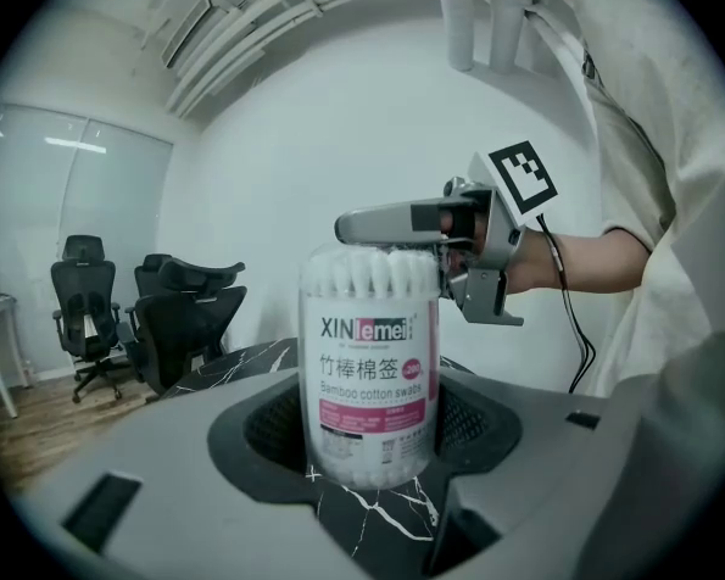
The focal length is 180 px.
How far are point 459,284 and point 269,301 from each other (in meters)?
1.07

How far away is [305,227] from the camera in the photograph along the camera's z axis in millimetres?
882

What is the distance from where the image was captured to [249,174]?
1.04 metres

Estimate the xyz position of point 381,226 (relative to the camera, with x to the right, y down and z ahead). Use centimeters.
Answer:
(1.4, -4.7, 13.0)

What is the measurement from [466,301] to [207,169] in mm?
2352

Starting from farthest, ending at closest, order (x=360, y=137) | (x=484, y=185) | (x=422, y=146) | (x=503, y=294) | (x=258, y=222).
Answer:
(x=258, y=222)
(x=360, y=137)
(x=422, y=146)
(x=503, y=294)
(x=484, y=185)

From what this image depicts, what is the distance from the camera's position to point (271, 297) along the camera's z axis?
3.317 ft

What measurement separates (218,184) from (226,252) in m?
0.67

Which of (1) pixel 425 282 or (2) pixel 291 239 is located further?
(2) pixel 291 239

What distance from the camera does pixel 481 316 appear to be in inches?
5.91

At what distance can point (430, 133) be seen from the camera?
24.08 inches

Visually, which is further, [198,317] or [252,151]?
[252,151]

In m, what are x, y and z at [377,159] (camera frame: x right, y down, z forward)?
(0.064, -0.588, 0.713)

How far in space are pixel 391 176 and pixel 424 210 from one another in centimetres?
72.2

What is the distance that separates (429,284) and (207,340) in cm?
114.1

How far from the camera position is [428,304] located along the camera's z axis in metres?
0.06

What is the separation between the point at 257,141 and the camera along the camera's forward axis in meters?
1.01

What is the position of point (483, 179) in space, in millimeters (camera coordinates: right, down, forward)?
(97, -88, 117)

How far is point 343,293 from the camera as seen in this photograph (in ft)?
0.19

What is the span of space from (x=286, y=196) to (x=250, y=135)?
0.85 meters

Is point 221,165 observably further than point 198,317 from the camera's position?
Yes

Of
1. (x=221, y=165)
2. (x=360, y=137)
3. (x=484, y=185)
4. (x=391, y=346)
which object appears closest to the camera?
(x=391, y=346)

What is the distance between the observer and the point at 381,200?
725 mm
